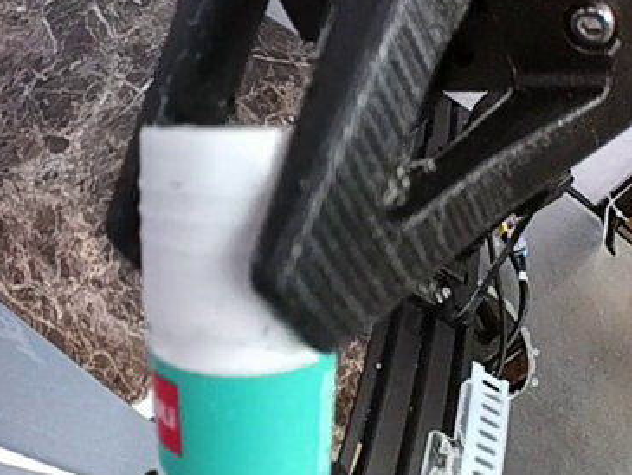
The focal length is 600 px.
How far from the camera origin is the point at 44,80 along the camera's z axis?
368 mm

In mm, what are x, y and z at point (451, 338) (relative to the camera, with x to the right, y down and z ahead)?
(101, 76, 433)

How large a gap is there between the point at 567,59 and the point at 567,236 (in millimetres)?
587

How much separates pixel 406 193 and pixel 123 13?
18.08 inches

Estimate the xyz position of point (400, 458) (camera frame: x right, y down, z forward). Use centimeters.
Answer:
(5.5, 13.8, 35.5)

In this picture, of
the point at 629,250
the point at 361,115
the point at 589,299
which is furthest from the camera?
the point at 629,250

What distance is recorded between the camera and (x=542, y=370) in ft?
1.53

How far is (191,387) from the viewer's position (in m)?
0.06

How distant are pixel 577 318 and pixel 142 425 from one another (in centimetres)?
42.9

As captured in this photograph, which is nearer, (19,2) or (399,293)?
(399,293)

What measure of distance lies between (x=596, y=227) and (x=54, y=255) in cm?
61.1

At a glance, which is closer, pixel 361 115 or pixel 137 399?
pixel 361 115

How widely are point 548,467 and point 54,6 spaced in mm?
525

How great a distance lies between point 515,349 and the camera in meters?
0.46

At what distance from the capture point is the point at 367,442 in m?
0.34

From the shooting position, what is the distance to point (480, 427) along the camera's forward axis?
0.40 m

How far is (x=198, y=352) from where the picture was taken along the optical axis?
2.41 inches

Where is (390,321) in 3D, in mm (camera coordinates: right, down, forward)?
(53, 59, 416)

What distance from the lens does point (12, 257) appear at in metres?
0.29

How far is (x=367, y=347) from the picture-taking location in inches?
15.25

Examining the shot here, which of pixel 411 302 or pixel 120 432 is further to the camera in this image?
pixel 411 302

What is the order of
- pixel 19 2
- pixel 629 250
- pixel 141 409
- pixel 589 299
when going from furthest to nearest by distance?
pixel 629 250
pixel 589 299
pixel 19 2
pixel 141 409

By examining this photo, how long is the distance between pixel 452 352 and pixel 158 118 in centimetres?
38.9
